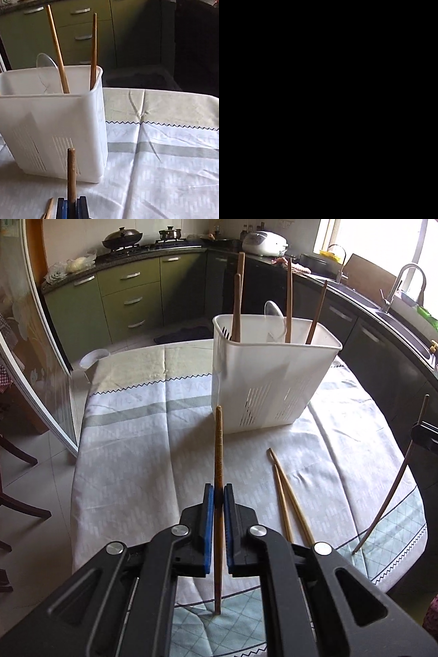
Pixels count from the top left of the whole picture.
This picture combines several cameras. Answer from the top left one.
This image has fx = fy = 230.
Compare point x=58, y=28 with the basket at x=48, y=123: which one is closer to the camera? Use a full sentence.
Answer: Between point x=58, y=28 and the basket at x=48, y=123, the one more in the foreground is the basket at x=48, y=123.
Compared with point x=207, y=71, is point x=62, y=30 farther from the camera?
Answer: Yes.
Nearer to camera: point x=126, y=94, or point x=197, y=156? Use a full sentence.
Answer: Weighing point x=126, y=94 against point x=197, y=156 for camera distance, the nearer is point x=197, y=156.
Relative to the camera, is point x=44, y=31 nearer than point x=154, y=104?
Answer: No.
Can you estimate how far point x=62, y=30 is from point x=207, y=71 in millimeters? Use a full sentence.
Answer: The actual distance between point x=207, y=71 and point x=62, y=30 is close to 1072 mm.
